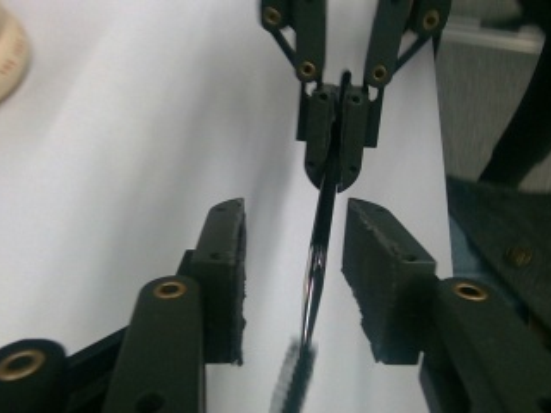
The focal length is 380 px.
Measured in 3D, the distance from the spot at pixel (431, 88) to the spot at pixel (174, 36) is 196 millimetres.
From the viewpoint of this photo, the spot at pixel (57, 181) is 228 millimetres away.
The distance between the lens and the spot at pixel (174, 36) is 284 millimetres.
